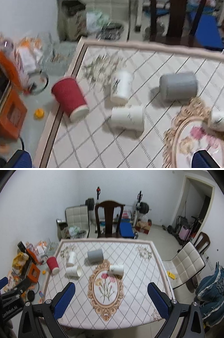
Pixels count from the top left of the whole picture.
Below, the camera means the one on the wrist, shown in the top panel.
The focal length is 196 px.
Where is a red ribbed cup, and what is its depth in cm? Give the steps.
Location: (70, 99)
Edge pixels: (59, 79), (81, 118)
Size in pixels = sqrt((81 - 59)^2 + (118 - 79)^2) = 45 px
Actual size: about 11.9 cm
Distance = focal length * actual size / size in pixels = 196 * 11.9 / 45 = 51.8 cm
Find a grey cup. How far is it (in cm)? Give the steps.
Location: (178, 86)
Edge pixels: (177, 73), (179, 100)
Size in pixels = sqrt((179 - 177)^2 + (100 - 73)^2) = 27 px
Actual size: about 7.6 cm
Distance = focal length * actual size / size in pixels = 196 * 7.6 / 27 = 55.2 cm
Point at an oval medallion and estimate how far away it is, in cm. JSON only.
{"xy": [186, 162], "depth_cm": 45.4}
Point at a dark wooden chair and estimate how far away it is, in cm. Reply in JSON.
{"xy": [179, 3], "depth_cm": 110.8}
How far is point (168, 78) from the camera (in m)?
0.529
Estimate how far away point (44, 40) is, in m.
0.720
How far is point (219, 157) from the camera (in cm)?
45.2
